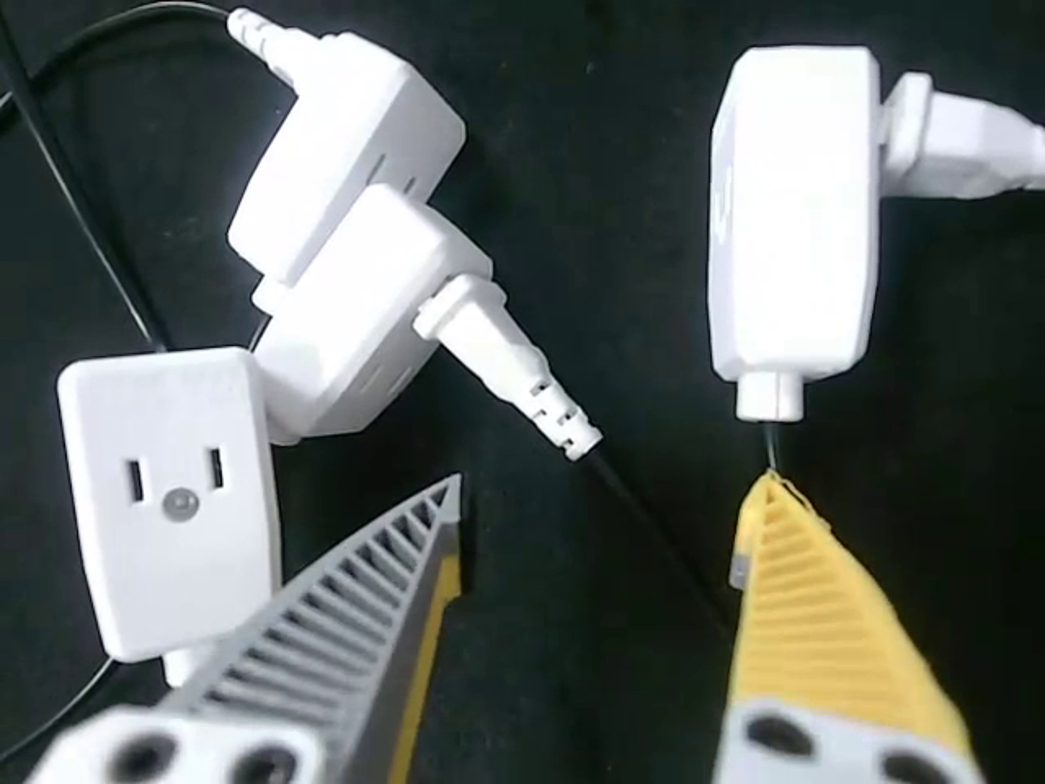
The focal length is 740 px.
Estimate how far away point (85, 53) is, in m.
0.207
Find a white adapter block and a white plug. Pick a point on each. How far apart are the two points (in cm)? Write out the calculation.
White adapter block: pixel (792, 214), depth ≈ 10.7 cm
White plug: pixel (964, 138), depth ≈ 10.9 cm
Gap across the image ≈ 2.9 cm
Depth gap = 10.9 − 10.7 = 0.2 cm
Straight-line distance = √(gap across the image² + depth gap²) = √(2.9² + 0.2²) = 2.9 cm
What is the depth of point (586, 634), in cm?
14.0
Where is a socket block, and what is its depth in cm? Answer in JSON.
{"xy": [165, 492], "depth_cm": 12.0}
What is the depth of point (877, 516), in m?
0.126
